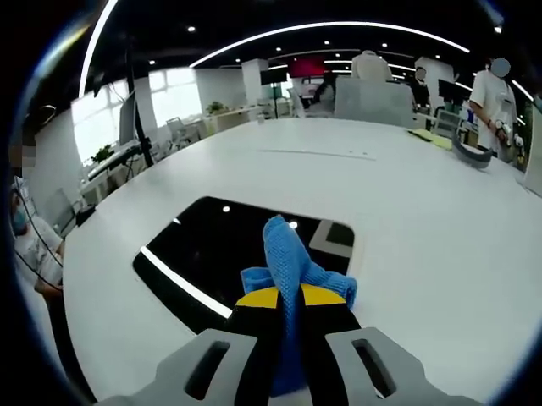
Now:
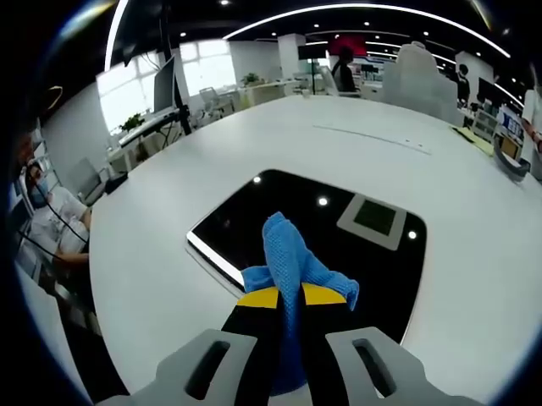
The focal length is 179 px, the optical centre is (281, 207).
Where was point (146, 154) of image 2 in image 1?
[116, 186]
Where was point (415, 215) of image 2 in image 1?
[346, 224]
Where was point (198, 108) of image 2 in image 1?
[166, 139]
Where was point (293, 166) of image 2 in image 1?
[229, 192]
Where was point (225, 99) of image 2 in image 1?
[191, 129]
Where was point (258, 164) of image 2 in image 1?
[200, 193]
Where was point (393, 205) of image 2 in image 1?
[322, 217]
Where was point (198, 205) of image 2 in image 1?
[146, 234]
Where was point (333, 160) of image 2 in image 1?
[268, 182]
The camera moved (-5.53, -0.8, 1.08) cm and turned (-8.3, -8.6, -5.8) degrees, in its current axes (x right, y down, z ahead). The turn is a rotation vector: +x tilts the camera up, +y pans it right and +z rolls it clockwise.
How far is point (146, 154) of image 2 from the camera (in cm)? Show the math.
Match in image 1: (116, 186)
Lens distortion: too large to triangulate
Estimated depth ≈ 271.9 cm
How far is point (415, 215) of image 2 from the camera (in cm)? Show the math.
Match in image 1: (346, 224)
Lens distortion: too large to triangulate
Estimated depth ≈ 16.0 cm
